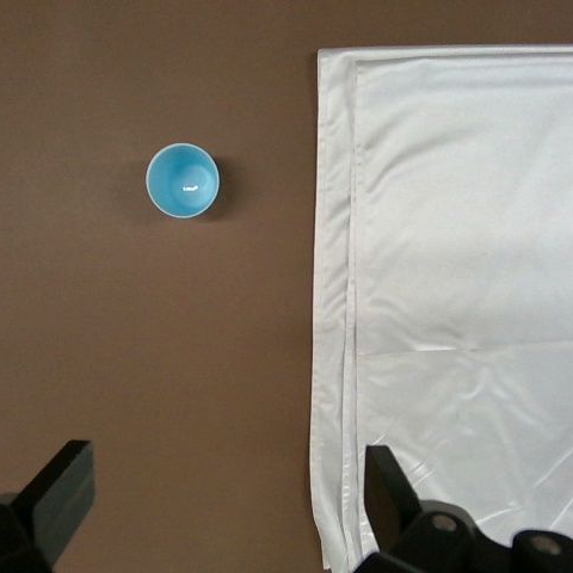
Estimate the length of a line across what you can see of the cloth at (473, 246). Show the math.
True size ≈ 60.2 cm
Opposite edges: (473, 47), (473, 516)
Apparent size = 516 - 47 = 469 px
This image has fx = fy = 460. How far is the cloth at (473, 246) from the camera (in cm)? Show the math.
Distance = focal length × true size / apparent size = 460 × 60.2 / 469 = 59.0 cm
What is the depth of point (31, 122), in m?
0.553
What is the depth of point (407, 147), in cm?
55.5
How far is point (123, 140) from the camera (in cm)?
55.6
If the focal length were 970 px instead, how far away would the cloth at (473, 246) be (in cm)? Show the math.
Distance = focal length × true size / apparent size = 970 × 60.2 / 469 = 124.5 cm
